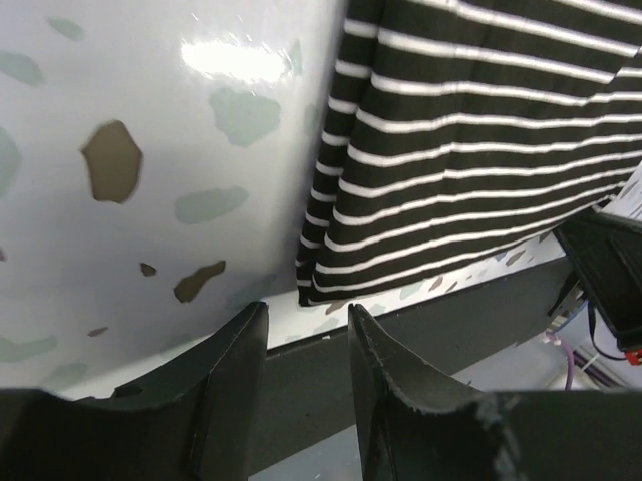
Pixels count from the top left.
**Question:** Does the spot at pixel (336, 398) lie beyond 600 millimetres of the camera? Reply YES or NO.
**Answer:** NO.

**Question:** Taking depth into account, what's the distance between the spot at pixel (604, 187) and the spot at pixel (283, 99) (millimeters)?
**Answer:** 209 millimetres.

**Question:** Checking: how far is the spot at pixel (283, 99) from my camera right now (millimeters)?
**Answer:** 102 millimetres.

